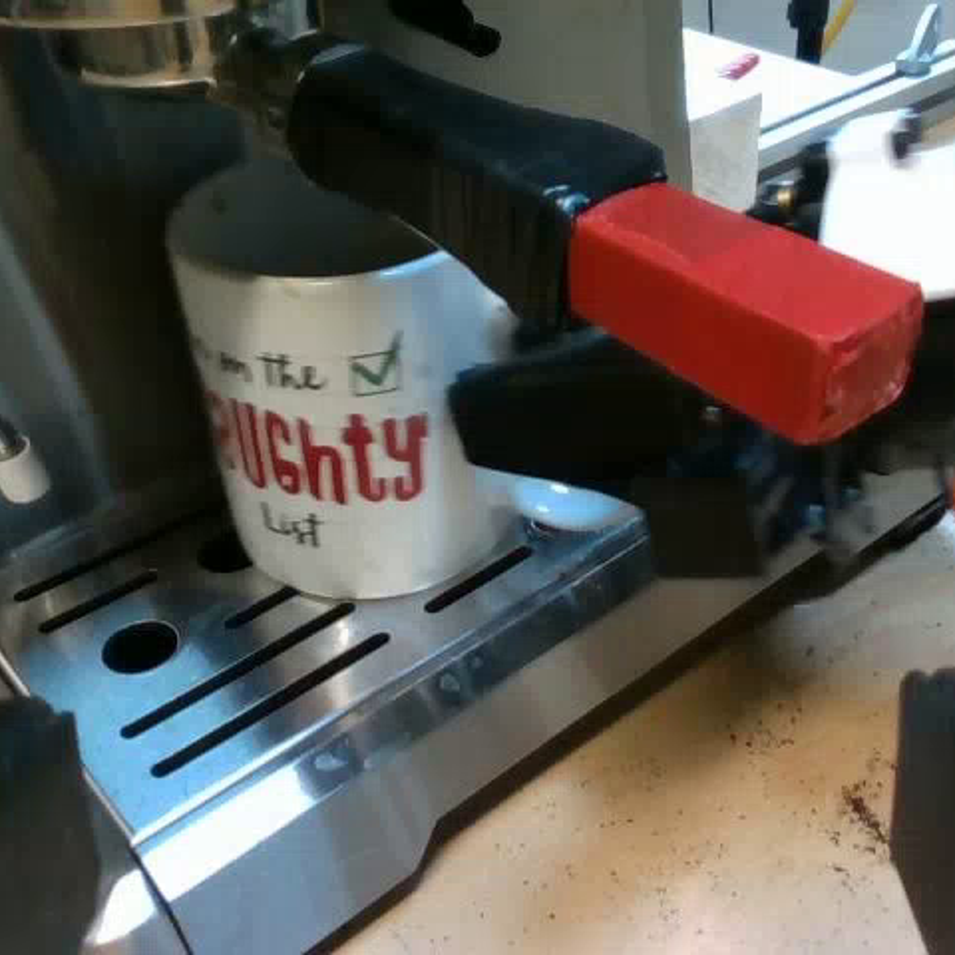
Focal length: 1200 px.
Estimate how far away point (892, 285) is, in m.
0.151
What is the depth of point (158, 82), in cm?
22.9
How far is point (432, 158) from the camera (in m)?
0.188
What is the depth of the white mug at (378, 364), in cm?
28.3
